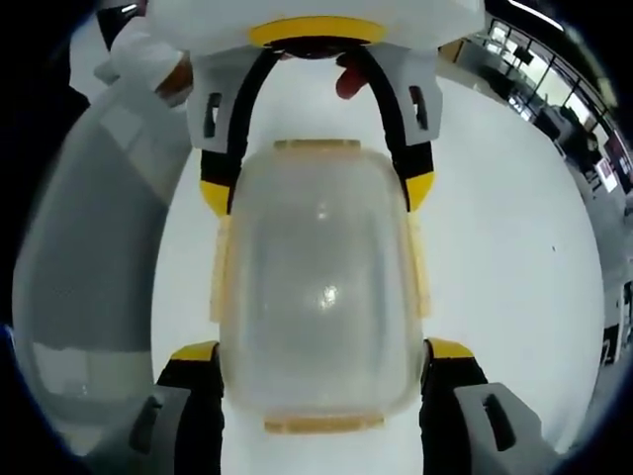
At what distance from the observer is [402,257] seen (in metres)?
0.14

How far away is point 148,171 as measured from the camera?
21.7 cm

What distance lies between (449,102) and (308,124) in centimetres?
32.8

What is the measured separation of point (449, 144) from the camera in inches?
9.72

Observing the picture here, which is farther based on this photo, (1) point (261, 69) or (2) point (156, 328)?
(2) point (156, 328)

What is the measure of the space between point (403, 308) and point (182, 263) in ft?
0.66

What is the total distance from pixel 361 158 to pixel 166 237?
8.41 inches

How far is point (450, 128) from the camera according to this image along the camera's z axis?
0.27 meters

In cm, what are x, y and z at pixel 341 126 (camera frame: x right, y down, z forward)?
(3.0, -15.5, 24.6)

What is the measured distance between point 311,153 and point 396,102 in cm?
8.5

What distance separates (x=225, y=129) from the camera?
0.279 ft

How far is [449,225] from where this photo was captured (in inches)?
7.78

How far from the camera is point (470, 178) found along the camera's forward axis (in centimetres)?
22.5

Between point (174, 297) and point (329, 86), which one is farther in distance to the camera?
point (329, 86)

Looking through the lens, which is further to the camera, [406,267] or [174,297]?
[174,297]

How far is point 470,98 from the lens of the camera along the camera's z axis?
0.34m

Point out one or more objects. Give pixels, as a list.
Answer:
- chair (89, 248)

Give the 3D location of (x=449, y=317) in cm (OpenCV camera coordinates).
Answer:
(12.4, 7.1, 16.3)
